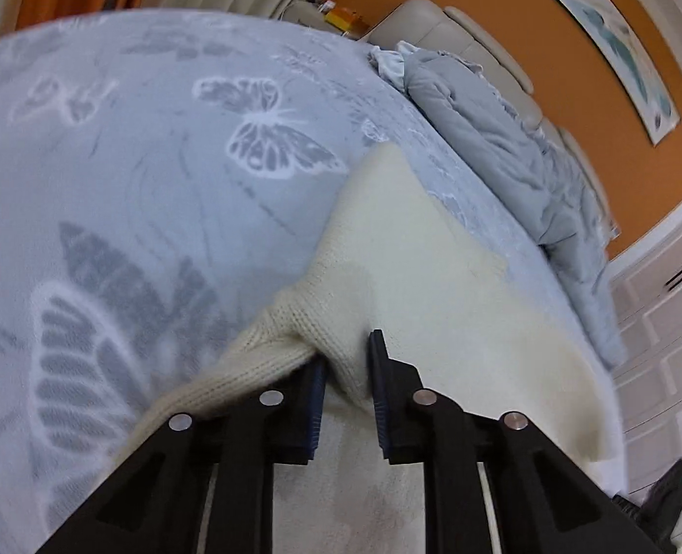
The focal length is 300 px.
From the camera's point of view, is the rumpled grey duvet near <508, 151> more than 50 centimeters away?
Yes
Can you estimate how far the spot at <470, 213> is from the rumpled grey duvet near <508, 151>?
About 54.8 centimeters
What is the direct line distance between the cream knit sweater near <425, 258> and the bed near <160, 151>?
About 17.6 centimeters
In this picture, how far from the camera is the cream knit sweater near <425, 258>?
About 20.3 centimeters
which one is more distant the spot at <380, 12> or the bed near <160, 151>
The spot at <380, 12>
